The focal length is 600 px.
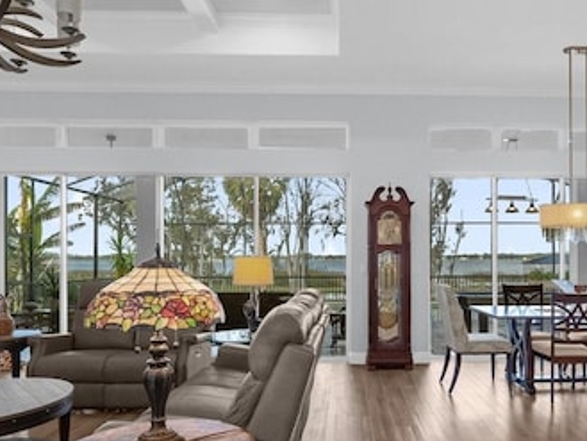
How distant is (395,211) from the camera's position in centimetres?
662

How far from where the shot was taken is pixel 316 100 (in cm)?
714

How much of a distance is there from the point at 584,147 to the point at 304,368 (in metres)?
5.94

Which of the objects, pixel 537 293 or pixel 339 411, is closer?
pixel 339 411

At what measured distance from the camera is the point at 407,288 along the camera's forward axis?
21.4 feet

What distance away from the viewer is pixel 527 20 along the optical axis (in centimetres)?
491

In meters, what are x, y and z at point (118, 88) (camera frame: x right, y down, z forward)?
(-1.98, -1.51, 7.36)

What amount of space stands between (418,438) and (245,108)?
449cm

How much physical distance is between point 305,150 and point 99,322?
5257 mm

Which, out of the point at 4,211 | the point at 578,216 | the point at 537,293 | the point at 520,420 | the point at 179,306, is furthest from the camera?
the point at 4,211

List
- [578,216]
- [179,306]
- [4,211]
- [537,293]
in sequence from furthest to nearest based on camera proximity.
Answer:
[4,211]
[537,293]
[578,216]
[179,306]

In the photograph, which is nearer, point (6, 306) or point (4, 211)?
point (6, 306)

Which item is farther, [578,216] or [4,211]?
[4,211]

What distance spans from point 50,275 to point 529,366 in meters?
5.96

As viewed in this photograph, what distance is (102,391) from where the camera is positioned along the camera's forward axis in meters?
4.97

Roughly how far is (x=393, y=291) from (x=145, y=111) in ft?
11.6

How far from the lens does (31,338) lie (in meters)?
5.43

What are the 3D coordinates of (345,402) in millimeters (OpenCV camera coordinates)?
(461, 1599, 5149)

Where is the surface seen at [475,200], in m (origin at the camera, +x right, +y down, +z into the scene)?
(2.32, -0.25, 7.37)

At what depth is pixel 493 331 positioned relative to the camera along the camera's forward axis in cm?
631

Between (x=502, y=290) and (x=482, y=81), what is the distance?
2401mm

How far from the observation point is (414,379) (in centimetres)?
598

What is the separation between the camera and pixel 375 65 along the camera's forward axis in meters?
6.25
